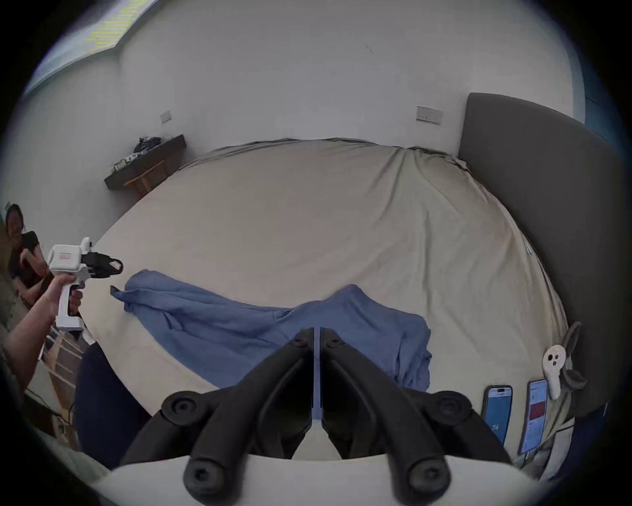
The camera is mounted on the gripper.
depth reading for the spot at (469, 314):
282 mm
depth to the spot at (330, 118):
1030 mm
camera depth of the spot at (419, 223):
471 mm
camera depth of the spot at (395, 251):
404 mm
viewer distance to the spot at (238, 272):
385 mm
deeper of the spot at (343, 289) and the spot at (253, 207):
The spot at (253, 207)
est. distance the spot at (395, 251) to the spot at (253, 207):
438 mm
